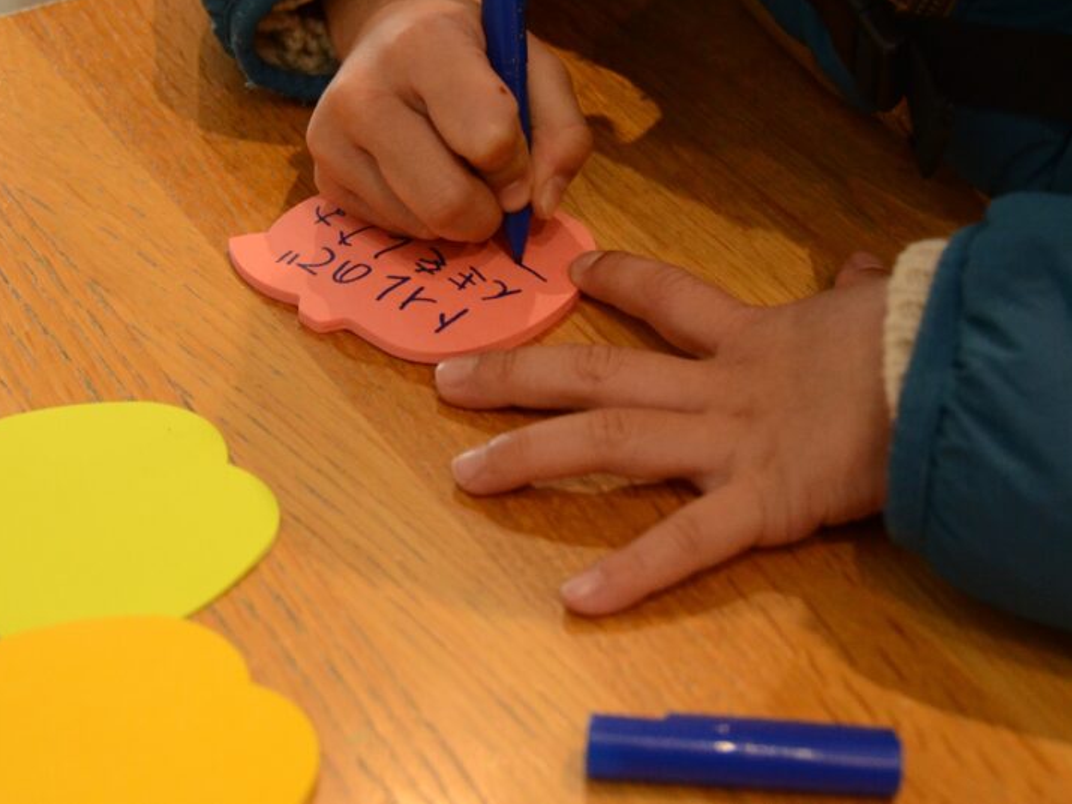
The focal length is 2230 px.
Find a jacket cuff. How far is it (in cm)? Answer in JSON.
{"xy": [925, 389], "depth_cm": 52.0}
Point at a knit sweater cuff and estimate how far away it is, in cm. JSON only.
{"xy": [906, 312], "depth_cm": 54.1}
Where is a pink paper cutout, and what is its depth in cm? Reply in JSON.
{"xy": [411, 281], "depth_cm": 61.7}
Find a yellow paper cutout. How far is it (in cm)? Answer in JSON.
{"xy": [77, 515], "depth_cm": 54.1}
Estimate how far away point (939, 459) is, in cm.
52.0
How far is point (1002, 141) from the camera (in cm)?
66.2
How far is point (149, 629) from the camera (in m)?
0.515
